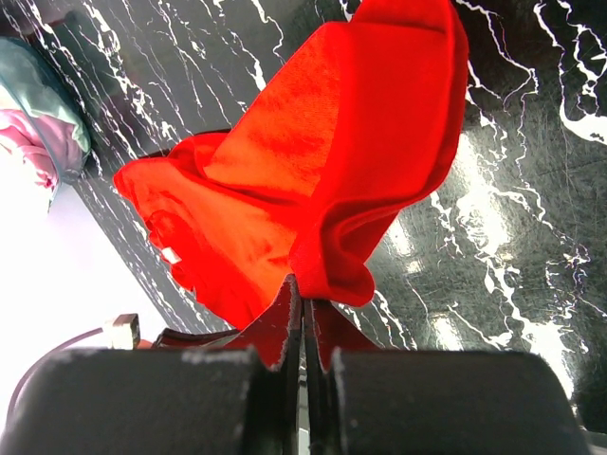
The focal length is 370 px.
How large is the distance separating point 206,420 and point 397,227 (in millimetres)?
280

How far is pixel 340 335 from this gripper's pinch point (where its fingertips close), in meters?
0.065

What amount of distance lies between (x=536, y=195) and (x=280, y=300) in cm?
18.7

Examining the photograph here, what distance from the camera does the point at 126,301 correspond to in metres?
0.911

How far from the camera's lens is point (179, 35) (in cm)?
35.0

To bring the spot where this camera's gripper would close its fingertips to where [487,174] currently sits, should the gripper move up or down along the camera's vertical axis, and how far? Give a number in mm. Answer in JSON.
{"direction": "up", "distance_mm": 55}

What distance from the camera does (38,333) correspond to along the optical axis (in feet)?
2.624

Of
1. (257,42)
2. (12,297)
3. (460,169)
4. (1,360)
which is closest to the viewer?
(1,360)

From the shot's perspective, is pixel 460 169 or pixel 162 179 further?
pixel 162 179

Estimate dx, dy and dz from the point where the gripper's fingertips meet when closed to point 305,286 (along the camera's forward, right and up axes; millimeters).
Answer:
(-24, 1, 1)

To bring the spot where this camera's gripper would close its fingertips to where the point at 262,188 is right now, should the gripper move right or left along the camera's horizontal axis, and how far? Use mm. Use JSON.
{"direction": "left", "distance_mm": 42}

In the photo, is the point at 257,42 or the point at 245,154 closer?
the point at 257,42

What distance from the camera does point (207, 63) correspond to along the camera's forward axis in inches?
13.57

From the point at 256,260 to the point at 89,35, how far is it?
347mm

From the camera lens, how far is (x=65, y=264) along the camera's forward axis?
0.845 meters

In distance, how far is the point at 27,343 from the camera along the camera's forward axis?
0.786m

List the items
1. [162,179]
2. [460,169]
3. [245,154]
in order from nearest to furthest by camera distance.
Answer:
1. [460,169]
2. [245,154]
3. [162,179]

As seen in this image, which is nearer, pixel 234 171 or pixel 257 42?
pixel 257 42

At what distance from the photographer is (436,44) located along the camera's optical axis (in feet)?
0.633

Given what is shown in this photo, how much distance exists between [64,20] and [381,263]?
1.661 feet

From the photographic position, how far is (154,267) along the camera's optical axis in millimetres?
763

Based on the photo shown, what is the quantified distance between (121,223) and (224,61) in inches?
21.14

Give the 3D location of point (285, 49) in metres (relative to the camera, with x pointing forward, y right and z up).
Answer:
(0.283, -0.017, 0.139)

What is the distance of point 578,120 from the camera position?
0.622ft

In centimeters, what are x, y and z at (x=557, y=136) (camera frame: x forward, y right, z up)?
(19.9, 13.5, 5.2)

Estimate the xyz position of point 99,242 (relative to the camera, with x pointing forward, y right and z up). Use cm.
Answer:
(88.8, -50.2, -2.5)

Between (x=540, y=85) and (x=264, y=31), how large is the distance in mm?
198
